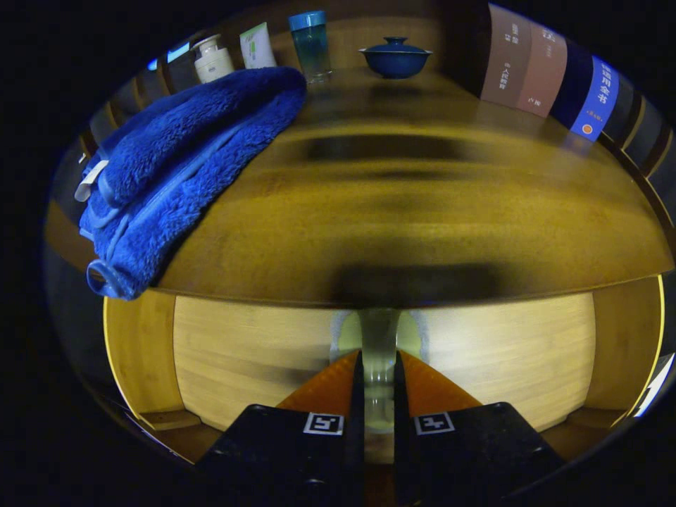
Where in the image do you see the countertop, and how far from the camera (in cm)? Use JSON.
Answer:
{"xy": [417, 210], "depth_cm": 8.2}

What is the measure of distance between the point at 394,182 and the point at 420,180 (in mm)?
11

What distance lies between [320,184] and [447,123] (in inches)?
3.53

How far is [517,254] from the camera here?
0.07m

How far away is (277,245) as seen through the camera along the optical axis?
0.290 feet

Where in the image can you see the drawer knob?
[379, 344]

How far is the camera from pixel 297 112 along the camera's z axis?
0.450 ft

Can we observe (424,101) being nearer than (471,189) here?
No

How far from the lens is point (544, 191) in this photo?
2.93 inches

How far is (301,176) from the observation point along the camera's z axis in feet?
0.34

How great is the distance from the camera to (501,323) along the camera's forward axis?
151 millimetres

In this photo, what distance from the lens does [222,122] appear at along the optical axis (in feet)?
0.32

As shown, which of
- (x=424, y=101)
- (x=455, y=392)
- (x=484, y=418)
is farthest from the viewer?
(x=424, y=101)

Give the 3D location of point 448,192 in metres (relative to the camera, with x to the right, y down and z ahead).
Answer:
(0.044, -0.029, 0.083)

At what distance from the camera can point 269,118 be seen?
4.70 inches

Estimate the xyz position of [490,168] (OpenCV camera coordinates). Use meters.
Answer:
(0.070, -0.048, 0.085)

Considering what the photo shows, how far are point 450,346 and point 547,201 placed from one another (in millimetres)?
142

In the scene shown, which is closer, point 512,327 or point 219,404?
point 512,327

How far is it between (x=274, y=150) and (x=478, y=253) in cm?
12.3
